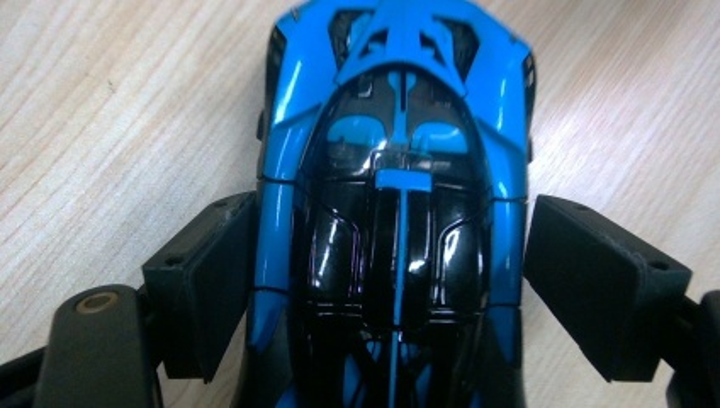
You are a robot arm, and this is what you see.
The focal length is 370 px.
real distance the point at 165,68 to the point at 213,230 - 2.7 inches
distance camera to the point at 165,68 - 4.4 inches
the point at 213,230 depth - 2.8 inches
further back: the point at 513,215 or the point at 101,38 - the point at 101,38
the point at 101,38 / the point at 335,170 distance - 3.7 inches
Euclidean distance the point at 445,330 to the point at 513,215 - 1.1 inches
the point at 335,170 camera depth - 3.0 inches
